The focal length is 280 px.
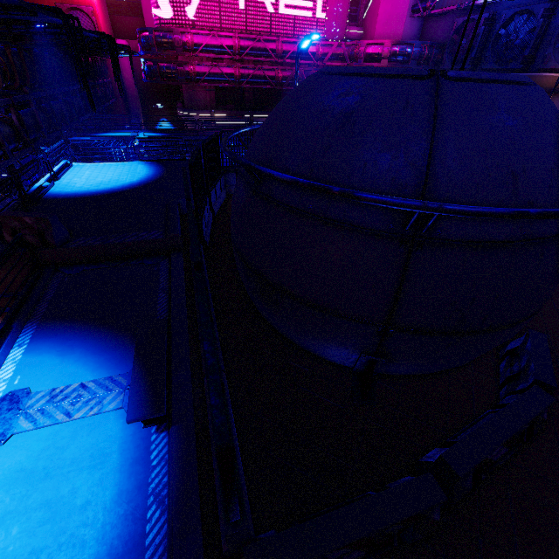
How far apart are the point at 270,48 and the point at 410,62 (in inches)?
615

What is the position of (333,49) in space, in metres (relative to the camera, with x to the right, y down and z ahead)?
(6.40, -27.43, 33.31)

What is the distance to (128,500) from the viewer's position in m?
4.06

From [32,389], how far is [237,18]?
131 ft

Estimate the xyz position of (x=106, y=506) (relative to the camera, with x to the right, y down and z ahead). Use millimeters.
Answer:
(-2469, 3244, 4000)

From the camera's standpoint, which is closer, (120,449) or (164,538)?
(164,538)

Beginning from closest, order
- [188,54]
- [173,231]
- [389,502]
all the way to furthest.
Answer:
1. [389,502]
2. [173,231]
3. [188,54]

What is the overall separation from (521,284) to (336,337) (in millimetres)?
2932

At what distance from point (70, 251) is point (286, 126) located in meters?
7.52

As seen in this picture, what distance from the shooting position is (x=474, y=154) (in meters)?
3.78

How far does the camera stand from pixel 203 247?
9.59 m

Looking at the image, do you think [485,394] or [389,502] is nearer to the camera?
[389,502]

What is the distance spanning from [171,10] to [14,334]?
1483 inches

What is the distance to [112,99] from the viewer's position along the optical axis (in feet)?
118

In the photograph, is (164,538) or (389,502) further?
(164,538)

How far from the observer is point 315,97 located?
476cm

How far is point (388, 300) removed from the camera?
4.32 metres

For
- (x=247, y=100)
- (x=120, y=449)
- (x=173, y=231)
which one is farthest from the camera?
(x=247, y=100)

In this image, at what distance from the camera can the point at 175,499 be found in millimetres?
3984

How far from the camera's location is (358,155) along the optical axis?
407cm

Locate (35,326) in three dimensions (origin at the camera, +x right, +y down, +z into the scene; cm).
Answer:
(-581, 111, 665)

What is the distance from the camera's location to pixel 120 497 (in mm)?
4090

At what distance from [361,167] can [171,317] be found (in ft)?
17.8
